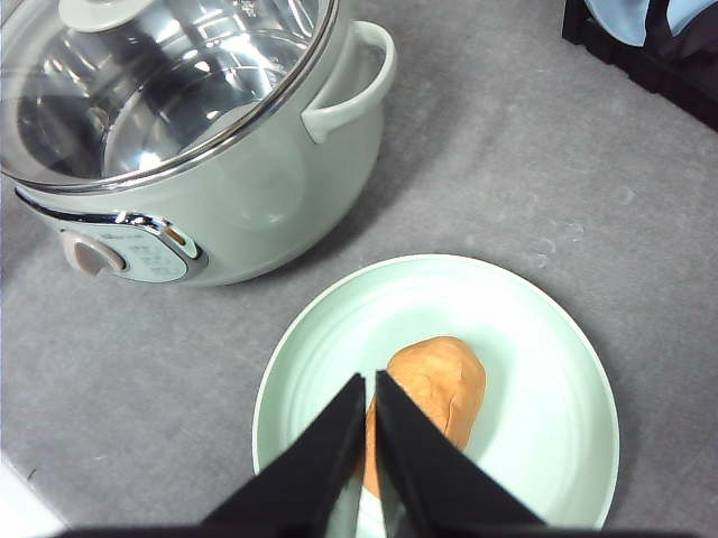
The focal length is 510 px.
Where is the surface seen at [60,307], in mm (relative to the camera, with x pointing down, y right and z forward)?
(32, -245, 406)

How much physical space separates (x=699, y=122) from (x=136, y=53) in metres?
0.42

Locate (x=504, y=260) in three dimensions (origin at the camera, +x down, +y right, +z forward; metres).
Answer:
(-0.005, 0.091, 0.343)

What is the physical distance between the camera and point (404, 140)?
40.7 centimetres

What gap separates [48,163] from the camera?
310 mm

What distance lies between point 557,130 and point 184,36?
0.974 feet

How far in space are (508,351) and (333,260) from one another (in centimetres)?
13.9

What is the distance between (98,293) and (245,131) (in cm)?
22.9

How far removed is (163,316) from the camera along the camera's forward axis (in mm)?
380

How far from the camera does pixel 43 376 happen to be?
1.246 feet

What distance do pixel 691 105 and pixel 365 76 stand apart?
0.23m

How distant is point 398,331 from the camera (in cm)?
33.1

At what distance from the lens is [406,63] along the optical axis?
44.6cm

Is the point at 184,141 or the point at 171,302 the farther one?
the point at 184,141

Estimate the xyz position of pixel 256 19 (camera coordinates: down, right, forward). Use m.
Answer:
(-0.191, -0.086, 0.392)

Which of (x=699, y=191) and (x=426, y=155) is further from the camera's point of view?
(x=426, y=155)

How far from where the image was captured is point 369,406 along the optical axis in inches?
10.42

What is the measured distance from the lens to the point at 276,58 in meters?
0.40

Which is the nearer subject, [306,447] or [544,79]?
[306,447]

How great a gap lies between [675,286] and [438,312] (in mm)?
144

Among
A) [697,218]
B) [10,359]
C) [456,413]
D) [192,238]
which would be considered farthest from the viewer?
[10,359]

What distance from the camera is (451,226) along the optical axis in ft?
1.19

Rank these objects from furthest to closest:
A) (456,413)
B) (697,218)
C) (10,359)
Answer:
1. (10,359)
2. (697,218)
3. (456,413)
